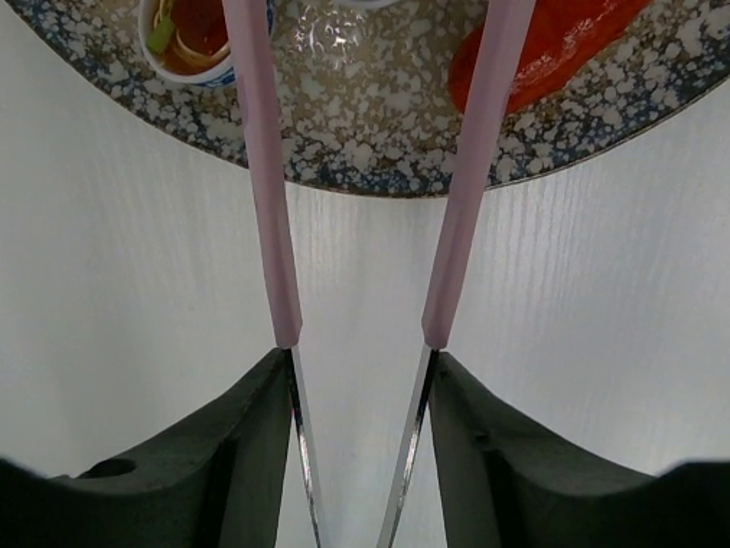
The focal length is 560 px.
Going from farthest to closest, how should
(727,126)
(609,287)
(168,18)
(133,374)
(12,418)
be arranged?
1. (12,418)
2. (133,374)
3. (609,287)
4. (727,126)
5. (168,18)

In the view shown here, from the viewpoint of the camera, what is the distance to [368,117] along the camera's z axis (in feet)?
0.613

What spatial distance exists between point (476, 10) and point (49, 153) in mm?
167

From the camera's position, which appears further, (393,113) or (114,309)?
(114,309)

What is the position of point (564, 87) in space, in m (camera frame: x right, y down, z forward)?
(0.062, -0.058, 0.174)

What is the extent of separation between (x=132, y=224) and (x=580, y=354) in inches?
7.62

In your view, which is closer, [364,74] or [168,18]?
[168,18]

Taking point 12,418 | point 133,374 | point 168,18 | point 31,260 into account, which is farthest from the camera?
point 12,418

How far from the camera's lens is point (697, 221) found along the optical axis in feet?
0.654

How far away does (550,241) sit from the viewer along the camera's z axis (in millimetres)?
211

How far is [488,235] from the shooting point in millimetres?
213

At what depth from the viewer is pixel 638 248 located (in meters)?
0.208

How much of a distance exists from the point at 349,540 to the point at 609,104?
26.5 centimetres

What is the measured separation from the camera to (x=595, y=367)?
0.237 meters

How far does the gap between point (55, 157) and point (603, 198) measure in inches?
8.17

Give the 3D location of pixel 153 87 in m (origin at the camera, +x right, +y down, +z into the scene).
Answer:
(-0.068, -0.060, 0.184)

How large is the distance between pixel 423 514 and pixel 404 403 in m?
0.080

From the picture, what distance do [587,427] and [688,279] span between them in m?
0.084

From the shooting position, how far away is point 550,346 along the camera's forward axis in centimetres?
23.4

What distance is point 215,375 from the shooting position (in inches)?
10.51

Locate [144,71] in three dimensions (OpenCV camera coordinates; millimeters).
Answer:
(-71, -65, 183)

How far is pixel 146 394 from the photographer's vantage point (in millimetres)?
280

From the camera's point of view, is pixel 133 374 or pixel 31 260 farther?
pixel 133 374
